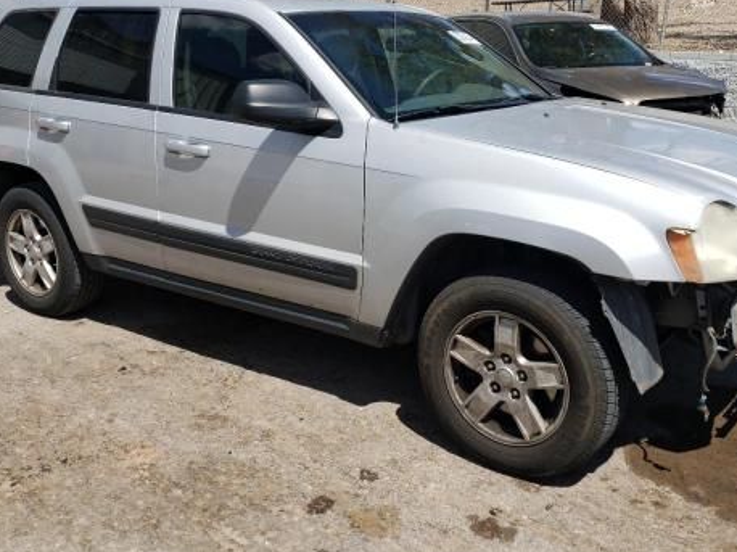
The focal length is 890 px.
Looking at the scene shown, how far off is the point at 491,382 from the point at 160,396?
64.9 inches

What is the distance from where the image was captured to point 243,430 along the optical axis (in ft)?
12.7

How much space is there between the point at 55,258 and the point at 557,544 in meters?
3.32

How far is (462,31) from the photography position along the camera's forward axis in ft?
15.8

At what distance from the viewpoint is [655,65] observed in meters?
9.19

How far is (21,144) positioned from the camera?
16.1 feet

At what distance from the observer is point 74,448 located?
3729mm

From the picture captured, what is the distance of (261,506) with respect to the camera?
3.31 meters

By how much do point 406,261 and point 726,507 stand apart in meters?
1.51

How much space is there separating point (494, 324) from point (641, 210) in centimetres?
71

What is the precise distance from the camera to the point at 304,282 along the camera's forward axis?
3873 mm

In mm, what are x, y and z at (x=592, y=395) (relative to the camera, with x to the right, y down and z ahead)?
(806, 427, 3188)

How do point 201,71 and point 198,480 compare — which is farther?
point 201,71

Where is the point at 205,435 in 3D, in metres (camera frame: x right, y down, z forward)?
(-0.69, 0.68, 3.84)

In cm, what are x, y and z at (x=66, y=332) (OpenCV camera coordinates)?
(-168, 31, 505)

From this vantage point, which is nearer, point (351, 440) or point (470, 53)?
point (351, 440)

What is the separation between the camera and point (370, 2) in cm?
452

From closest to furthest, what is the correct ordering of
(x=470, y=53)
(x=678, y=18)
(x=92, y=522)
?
(x=92, y=522), (x=470, y=53), (x=678, y=18)

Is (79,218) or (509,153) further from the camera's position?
(79,218)

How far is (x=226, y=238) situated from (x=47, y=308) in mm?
1670

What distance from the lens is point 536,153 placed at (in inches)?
129

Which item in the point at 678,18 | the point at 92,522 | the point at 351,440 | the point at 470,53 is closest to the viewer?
the point at 92,522

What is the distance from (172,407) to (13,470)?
76cm
